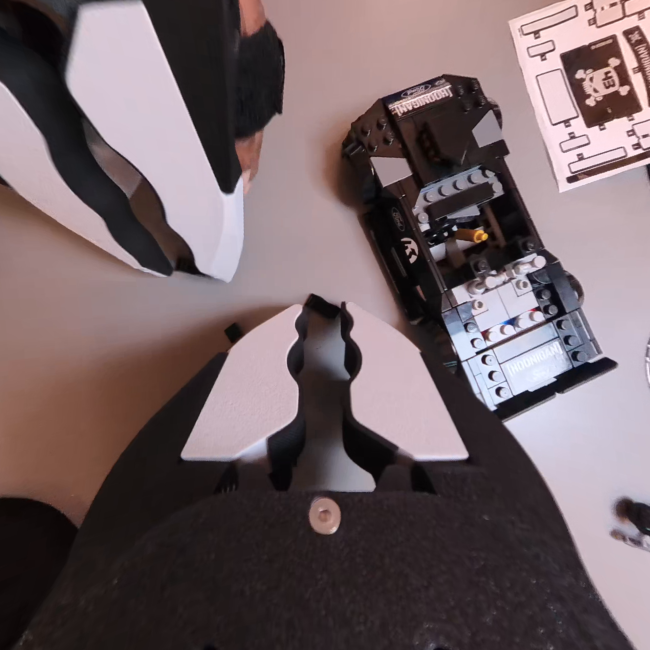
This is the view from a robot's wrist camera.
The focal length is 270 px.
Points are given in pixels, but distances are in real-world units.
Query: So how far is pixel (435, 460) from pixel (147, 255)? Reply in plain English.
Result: Measured point to point, pixel (435, 460) and pixel (147, 255) are 5.3 inches apart.
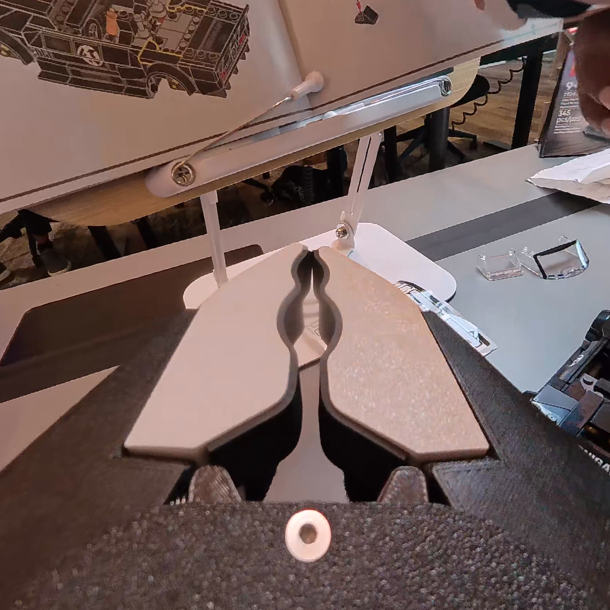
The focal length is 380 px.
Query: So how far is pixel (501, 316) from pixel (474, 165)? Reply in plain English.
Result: Measured point to point, pixel (501, 316) and pixel (474, 165) are 13.0 inches apart.
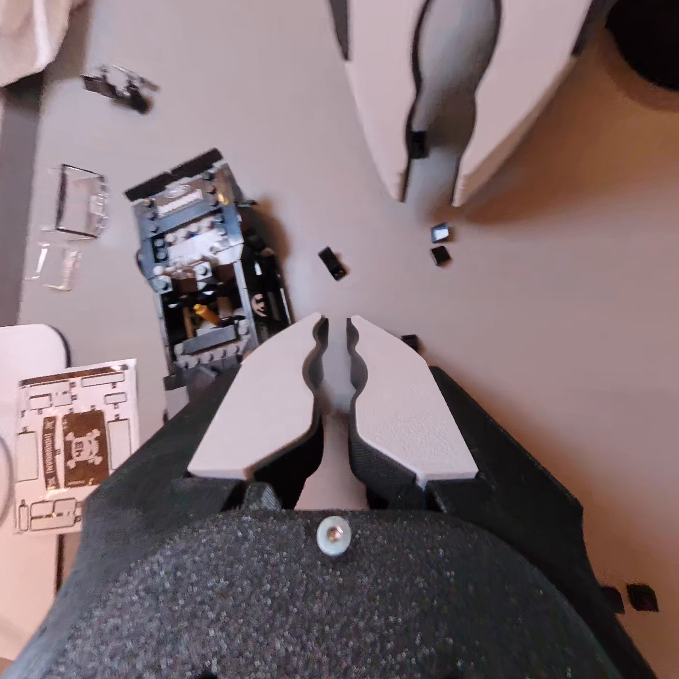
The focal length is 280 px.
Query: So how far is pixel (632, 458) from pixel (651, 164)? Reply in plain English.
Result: Measured point to point, pixel (632, 458) and pixel (651, 164) are 5.3 inches apart.
